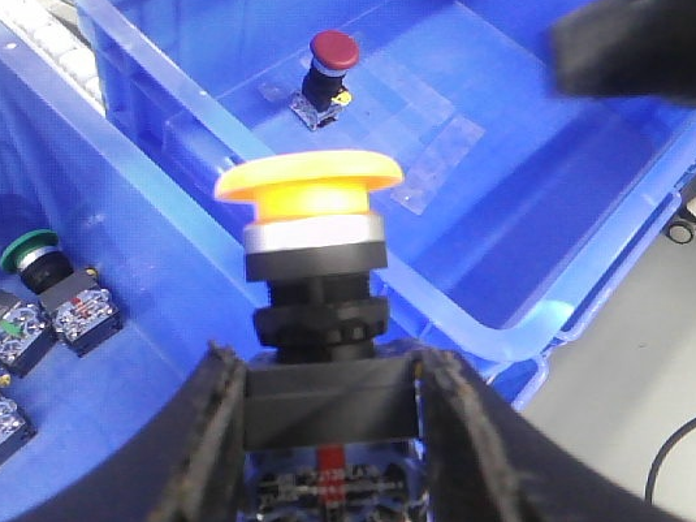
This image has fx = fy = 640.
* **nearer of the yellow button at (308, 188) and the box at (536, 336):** yellow button
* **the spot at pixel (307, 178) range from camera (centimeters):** 10
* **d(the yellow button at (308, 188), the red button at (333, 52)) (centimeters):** 41
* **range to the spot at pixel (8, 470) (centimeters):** 36
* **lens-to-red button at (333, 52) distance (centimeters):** 49
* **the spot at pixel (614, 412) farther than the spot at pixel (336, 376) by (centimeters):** 132
